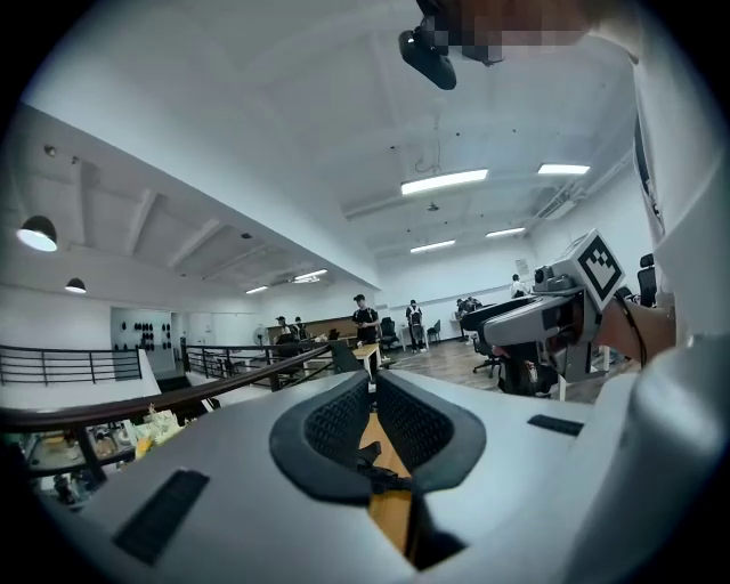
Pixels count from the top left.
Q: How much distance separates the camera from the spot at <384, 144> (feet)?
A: Roughly 7 feet from the viewpoint.
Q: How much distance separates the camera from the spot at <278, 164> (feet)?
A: Roughly 5 feet from the viewpoint.
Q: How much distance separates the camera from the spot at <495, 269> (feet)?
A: Roughly 18 feet from the viewpoint.
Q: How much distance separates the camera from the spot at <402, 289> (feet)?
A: Roughly 20 feet from the viewpoint.
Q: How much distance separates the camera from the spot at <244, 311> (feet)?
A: Roughly 20 feet from the viewpoint.
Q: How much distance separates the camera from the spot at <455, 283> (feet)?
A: Roughly 18 feet from the viewpoint.
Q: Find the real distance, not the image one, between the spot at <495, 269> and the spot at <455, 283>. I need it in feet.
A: My estimate is 5 feet.
